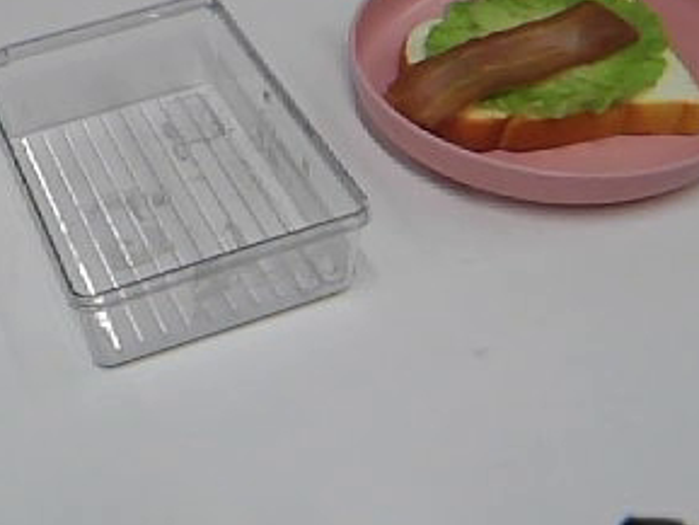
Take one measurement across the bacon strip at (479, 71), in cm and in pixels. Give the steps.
Physical size ≈ 12.5 cm
Edge pixels: (394, 107), (618, 15)
Apparent size = √((618 − 394)² + (107 − 15)²) = 242 px
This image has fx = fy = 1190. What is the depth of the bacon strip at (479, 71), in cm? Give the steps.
Depth = focal length × physical size / apparent size = 1190 × 12.5 / 242 = 61.5 cm
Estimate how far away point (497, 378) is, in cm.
49.6
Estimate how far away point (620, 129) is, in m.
0.585
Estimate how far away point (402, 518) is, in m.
0.452
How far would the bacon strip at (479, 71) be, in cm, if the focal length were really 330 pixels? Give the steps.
Depth = focal length × physical size / apparent size = 330 × 12.5 / 242 = 17.0 cm
